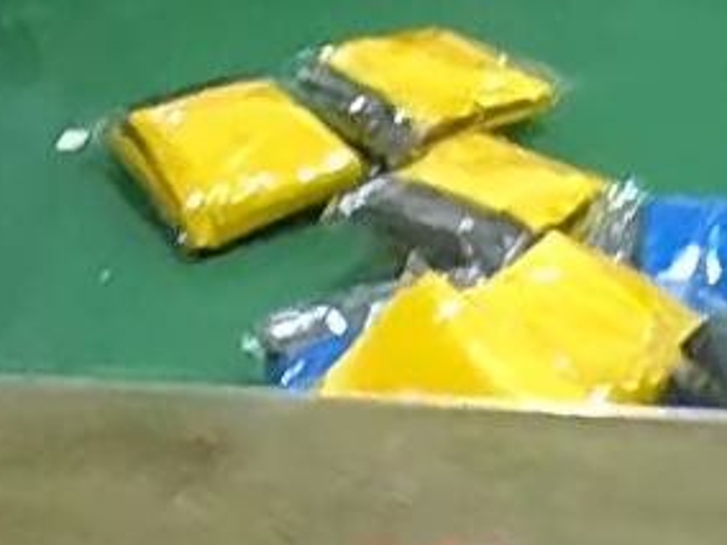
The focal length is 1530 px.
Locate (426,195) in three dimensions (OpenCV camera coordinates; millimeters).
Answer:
(66, -82, 1643)

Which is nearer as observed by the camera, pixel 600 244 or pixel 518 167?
pixel 600 244

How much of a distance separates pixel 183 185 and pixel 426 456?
41.45 inches

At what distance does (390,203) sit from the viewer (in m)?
1.63

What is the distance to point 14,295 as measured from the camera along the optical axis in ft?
5.45

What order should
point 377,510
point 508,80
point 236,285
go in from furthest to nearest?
point 508,80 → point 236,285 → point 377,510

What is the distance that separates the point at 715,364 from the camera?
112.4 cm

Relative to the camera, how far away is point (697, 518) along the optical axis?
0.65 m

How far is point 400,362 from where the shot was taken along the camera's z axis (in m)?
1.12

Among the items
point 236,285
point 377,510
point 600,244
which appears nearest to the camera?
point 377,510

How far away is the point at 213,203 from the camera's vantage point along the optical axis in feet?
5.45

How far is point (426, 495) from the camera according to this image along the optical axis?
667 mm

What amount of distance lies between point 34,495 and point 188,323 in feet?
3.10

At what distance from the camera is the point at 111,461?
2.239 feet

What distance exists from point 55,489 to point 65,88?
1.43 m

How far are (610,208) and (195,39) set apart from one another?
893 millimetres

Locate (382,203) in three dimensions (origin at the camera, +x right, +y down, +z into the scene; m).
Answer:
(0.020, -0.073, 1.630)

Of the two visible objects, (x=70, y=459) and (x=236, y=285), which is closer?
(x=70, y=459)

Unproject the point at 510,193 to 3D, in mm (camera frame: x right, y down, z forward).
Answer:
(154, -83, 1627)

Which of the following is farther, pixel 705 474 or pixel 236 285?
pixel 236 285

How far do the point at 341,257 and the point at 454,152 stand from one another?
0.24m

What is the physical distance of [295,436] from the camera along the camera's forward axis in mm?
688

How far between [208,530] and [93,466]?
6.8 cm
